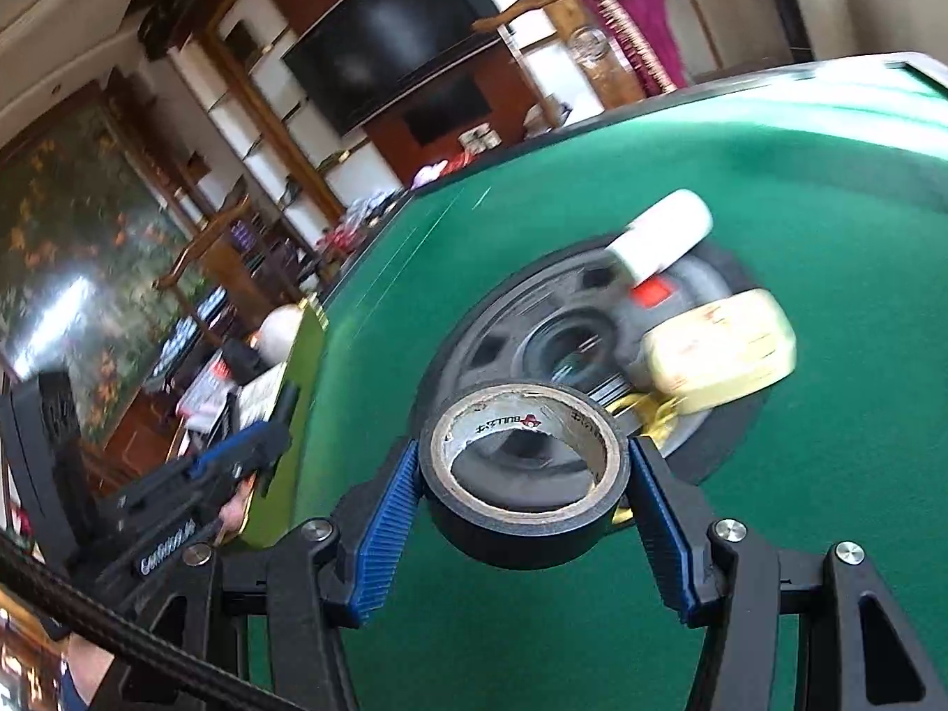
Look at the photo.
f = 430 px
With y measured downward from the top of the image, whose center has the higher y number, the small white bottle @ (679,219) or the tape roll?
the tape roll
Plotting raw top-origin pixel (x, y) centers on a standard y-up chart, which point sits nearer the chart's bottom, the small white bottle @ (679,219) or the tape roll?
the small white bottle
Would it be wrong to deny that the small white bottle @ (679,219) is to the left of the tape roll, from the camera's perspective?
no
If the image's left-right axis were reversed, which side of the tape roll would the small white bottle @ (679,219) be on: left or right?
left
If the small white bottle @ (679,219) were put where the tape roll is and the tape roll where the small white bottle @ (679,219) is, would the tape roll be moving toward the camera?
no
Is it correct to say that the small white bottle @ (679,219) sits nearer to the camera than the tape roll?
no
